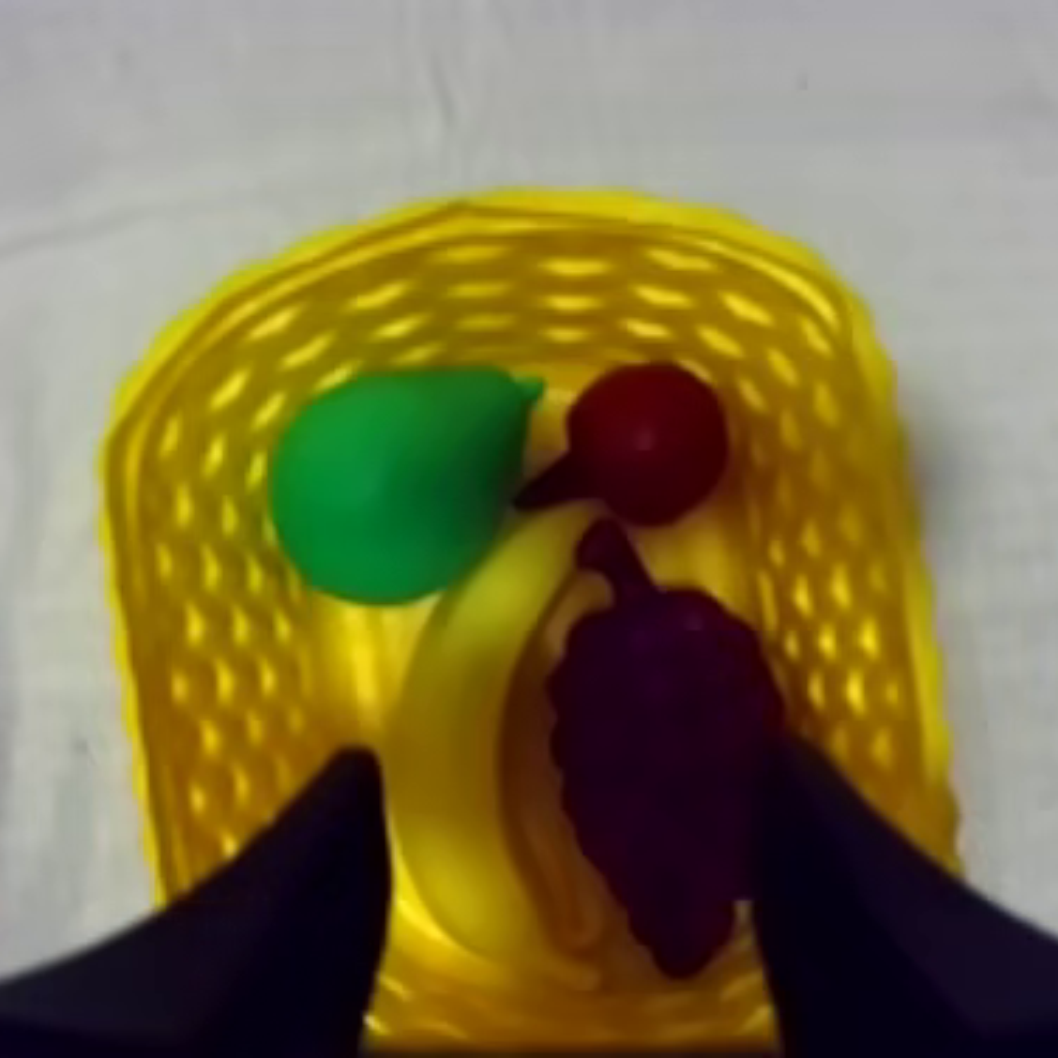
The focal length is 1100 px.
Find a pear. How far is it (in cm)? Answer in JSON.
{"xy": [392, 485], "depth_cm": 27.8}
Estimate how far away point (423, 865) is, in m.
0.305
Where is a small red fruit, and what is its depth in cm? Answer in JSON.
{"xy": [645, 440], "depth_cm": 29.6}
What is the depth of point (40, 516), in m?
0.339
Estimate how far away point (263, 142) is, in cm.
35.0
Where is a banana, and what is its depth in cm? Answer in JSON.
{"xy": [465, 735], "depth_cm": 30.3}
